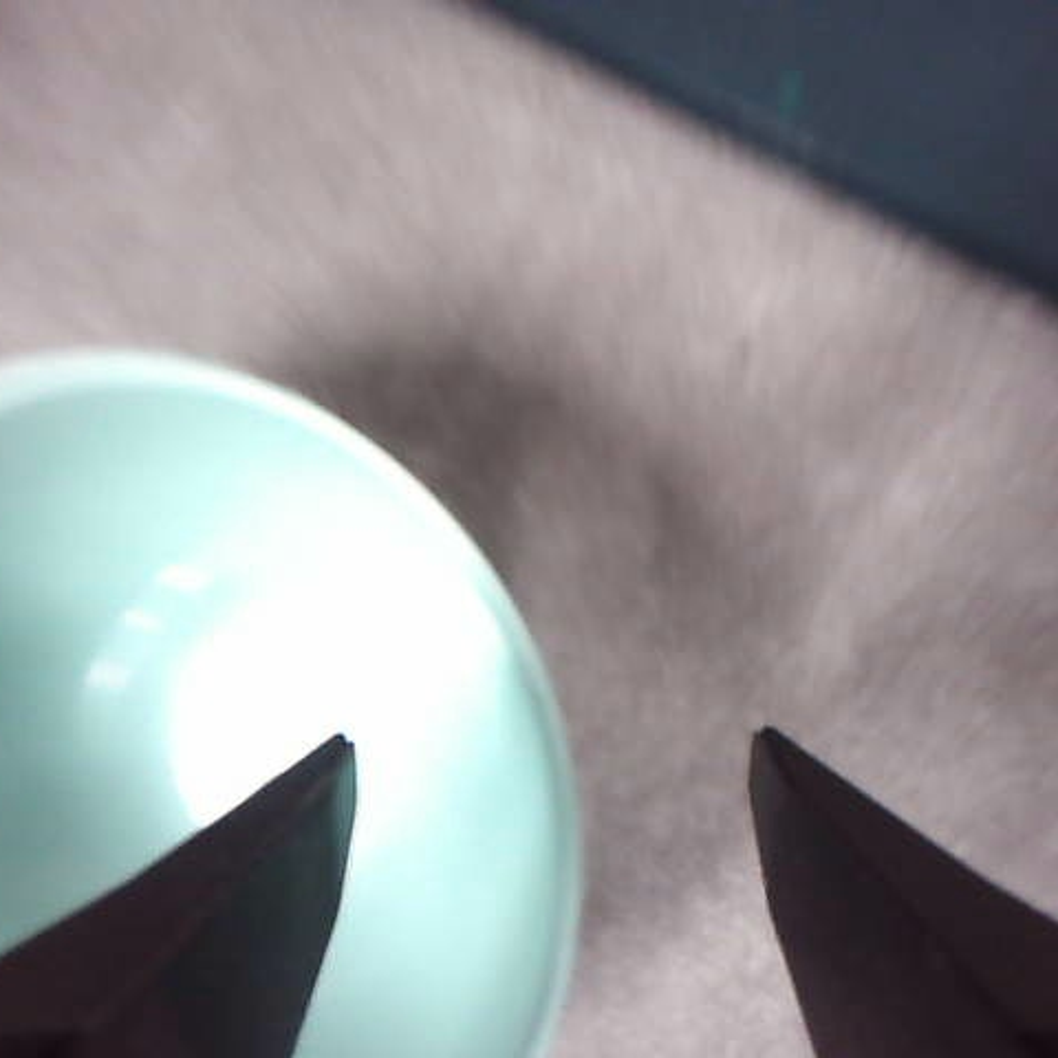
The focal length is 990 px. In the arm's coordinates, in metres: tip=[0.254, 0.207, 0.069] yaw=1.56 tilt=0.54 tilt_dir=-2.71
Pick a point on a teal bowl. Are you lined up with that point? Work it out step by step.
Teal bowl: at (126, 578)
Where the gripper would land: (620, 730)
Error right in the image ≈ -0.082 m
Error up in the image ≈ 0.025 m
Image right, in the arm's axes = (cos(yaw), sin(yaw)) = (cos(1.56), sin(1.56)) = (0.011, 1.000)
Image up, in the arm's axes = (-sin(yaw), cos(yaw)) = (-1.000, 0.011)
Move = error right × image right + error up × image up = -0.082 × (0.011, 1.000) + 0.025 × (-1.000, 0.011) = (-0.026, -0.082) m
Goal = tip + move = (0.254, 0.207) + (-0.026, -0.082) = (0.228, 0.125) m
Length of the move = √((-0.026)² + (-0.082)²) = 0.086 m
Lined up (within 0.02 m)? 0.086 ≥ 0.02, so no
